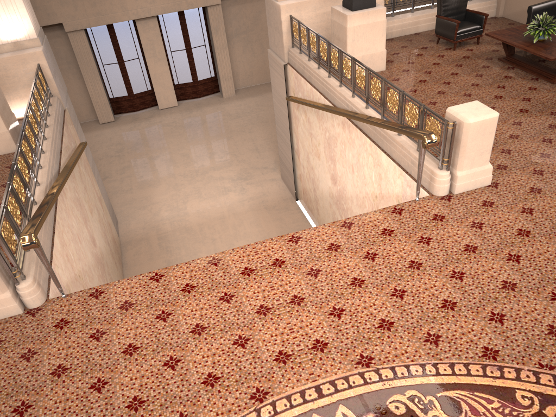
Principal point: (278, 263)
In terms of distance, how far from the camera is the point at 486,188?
512 cm

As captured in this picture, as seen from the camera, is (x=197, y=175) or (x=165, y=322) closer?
(x=165, y=322)

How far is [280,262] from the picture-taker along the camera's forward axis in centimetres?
454

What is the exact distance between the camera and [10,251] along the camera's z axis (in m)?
4.16

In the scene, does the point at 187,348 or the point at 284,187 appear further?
the point at 284,187

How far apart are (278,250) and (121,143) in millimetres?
10798

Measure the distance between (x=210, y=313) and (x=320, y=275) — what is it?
3.42ft

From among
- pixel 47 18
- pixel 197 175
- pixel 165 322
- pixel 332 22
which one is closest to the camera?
pixel 165 322

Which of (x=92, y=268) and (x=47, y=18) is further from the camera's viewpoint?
(x=47, y=18)

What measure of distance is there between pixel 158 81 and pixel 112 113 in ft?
5.82

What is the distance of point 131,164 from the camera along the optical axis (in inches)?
504

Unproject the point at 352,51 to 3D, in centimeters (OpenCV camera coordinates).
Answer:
(120, -340, 767)

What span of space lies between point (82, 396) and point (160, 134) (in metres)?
11.7

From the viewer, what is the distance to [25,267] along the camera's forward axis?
14.7 ft

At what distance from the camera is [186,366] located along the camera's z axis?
3.72 metres

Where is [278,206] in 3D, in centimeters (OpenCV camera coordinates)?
(2, -126, 1059)

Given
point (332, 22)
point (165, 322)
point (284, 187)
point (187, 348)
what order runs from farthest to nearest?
point (284, 187), point (332, 22), point (165, 322), point (187, 348)

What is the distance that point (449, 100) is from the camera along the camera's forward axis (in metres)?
6.89

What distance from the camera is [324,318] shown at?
155 inches

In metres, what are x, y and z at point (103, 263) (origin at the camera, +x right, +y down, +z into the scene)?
(-2.79, 0.00, 7.67)

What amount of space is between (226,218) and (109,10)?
745 cm

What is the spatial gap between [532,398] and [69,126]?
307 inches

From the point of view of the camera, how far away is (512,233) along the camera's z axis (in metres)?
4.53
